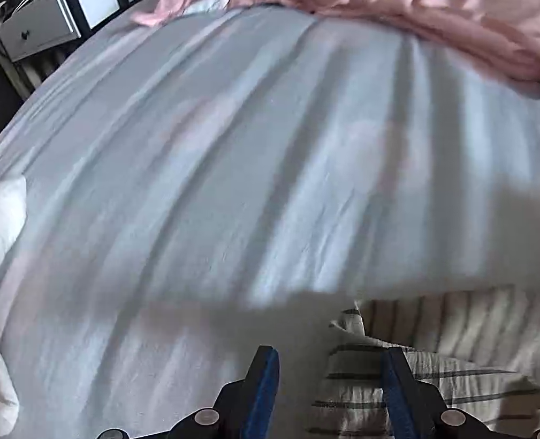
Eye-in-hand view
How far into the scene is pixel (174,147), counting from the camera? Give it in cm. 25.9 centimeters from the camera.
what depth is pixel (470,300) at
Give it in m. 0.140 meters.
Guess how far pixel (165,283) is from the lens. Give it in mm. 191 millimeters.
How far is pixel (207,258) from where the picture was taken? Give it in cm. Around 19.4 centimeters.
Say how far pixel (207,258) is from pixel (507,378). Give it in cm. I get 17.1 centimeters.
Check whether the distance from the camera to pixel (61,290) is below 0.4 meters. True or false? true
